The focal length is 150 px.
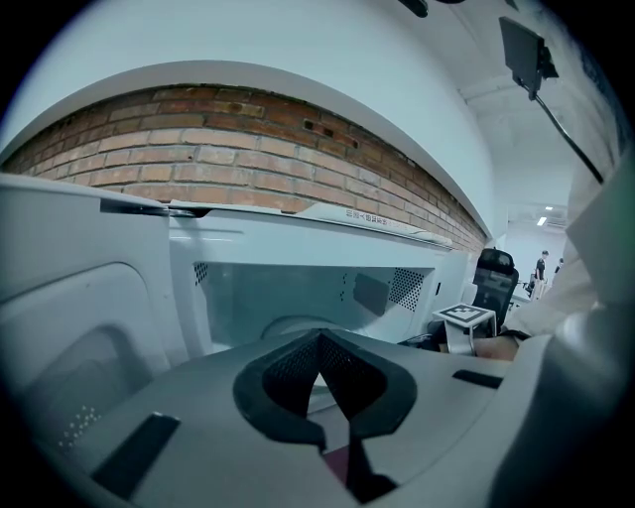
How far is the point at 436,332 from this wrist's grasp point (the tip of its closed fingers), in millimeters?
154

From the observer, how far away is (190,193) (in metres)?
0.327

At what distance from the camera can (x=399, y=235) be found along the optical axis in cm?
14.1

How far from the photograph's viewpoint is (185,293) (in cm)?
7.4

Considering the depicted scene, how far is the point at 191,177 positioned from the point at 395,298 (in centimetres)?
58.4

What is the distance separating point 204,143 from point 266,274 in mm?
423

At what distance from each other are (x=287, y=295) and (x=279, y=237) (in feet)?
1.048

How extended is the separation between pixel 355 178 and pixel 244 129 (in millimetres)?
416

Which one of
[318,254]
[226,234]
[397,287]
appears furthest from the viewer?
[397,287]

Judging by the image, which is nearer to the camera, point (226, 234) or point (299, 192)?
point (226, 234)

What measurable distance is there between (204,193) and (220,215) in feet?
1.317

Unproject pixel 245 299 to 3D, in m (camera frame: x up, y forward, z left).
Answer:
(-0.107, 0.339, 0.178)

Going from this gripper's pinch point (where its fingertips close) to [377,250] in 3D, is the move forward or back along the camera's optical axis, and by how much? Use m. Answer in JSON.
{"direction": "forward", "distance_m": 0.020}

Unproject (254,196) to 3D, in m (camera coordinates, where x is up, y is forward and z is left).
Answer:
(0.171, 0.402, 0.186)

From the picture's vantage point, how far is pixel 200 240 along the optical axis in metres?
0.074

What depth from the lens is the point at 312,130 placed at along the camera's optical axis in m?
0.427

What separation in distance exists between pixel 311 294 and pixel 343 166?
46.0 centimetres

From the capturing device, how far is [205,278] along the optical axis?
100 millimetres

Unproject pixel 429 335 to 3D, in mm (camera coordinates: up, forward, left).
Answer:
(-103, 153, -142)

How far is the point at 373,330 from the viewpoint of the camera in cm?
29.6

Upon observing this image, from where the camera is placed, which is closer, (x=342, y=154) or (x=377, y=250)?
(x=377, y=250)

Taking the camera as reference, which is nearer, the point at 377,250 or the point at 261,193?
the point at 377,250

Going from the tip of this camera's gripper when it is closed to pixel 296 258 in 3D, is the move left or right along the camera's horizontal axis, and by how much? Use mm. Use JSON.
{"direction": "left", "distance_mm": 23}

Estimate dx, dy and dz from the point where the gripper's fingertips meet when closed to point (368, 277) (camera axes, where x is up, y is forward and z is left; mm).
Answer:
(3, 223, -108)

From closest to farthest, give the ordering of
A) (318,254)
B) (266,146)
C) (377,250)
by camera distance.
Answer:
(318,254)
(377,250)
(266,146)

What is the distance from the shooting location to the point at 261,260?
0.091 m

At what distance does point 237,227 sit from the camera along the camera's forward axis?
8.2 cm
